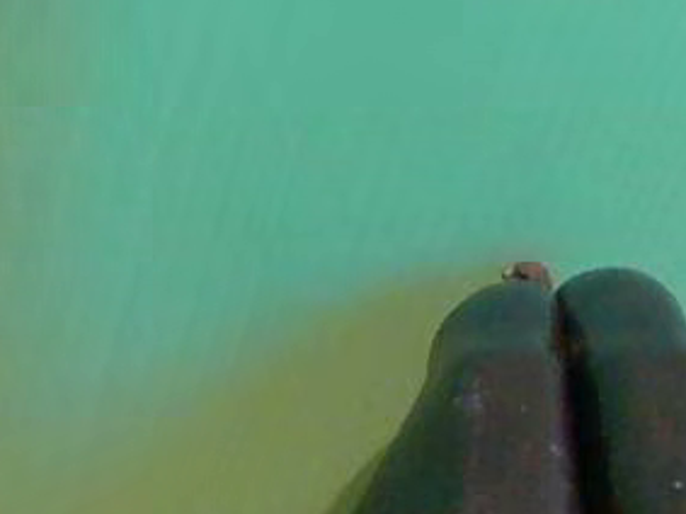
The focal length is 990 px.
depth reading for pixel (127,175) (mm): 85
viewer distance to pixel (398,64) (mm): 92
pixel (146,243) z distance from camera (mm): 89
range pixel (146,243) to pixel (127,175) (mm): 7
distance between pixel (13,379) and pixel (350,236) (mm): 33
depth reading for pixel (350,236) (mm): 98
